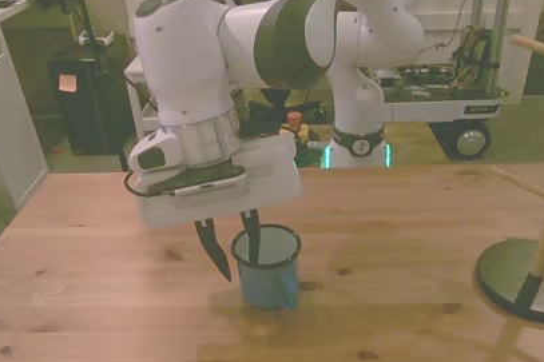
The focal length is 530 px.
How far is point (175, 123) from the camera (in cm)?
56.9
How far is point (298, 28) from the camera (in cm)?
54.3
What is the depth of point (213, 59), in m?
0.558
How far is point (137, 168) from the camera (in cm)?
59.8
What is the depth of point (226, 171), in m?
0.622
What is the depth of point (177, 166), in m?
0.606
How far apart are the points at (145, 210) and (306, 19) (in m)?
0.289
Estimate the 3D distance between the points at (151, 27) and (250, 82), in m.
0.125
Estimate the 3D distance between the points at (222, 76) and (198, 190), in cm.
13.7
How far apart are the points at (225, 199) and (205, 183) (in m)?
0.031
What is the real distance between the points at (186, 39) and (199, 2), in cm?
4.4
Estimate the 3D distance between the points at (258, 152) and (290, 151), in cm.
4.1
